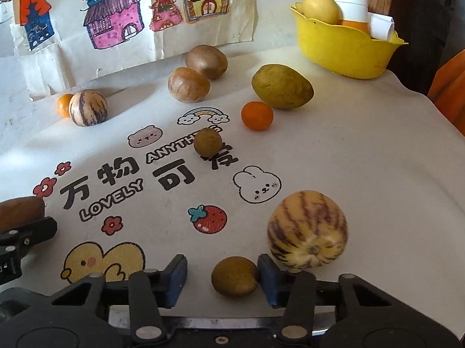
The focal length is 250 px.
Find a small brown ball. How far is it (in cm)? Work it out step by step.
Position in the image: (208, 142)
Opposite edges: (197, 152), (217, 132)
Span in pixels = √((217 − 197)² + (152 − 132)²) = 28 px
True span ≈ 2.6 cm
Distance from the camera = focal length × true span / span in pixels = 250 × 2.6 / 28 = 23.2 cm
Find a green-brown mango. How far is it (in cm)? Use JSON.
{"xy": [281, 87], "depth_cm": 24.9}
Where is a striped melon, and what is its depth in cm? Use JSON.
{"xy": [307, 229], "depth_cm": 13.7}
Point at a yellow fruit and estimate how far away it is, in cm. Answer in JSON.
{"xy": [321, 8], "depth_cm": 25.5}
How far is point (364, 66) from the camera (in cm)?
30.8
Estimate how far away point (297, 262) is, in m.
0.143
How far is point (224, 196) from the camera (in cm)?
20.8
